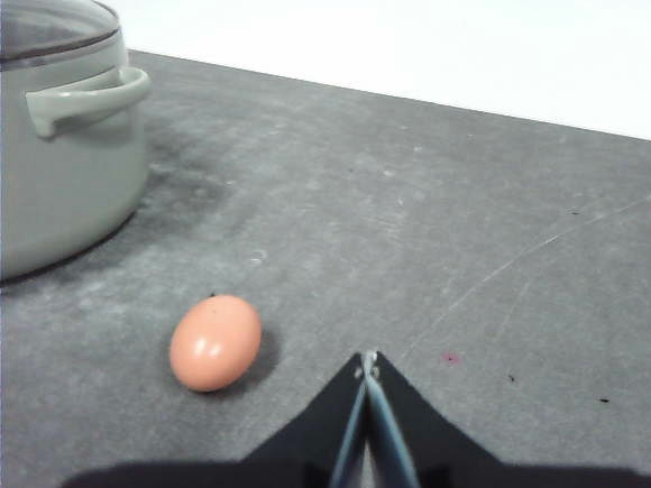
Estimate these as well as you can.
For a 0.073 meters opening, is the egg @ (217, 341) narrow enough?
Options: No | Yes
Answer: Yes
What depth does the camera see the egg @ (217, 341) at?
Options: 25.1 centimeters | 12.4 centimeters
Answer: 25.1 centimeters
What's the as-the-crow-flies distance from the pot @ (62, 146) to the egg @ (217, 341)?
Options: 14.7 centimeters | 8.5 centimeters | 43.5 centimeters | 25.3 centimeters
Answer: 14.7 centimeters
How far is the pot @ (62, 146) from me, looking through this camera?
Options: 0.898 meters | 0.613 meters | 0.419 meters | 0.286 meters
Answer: 0.286 meters
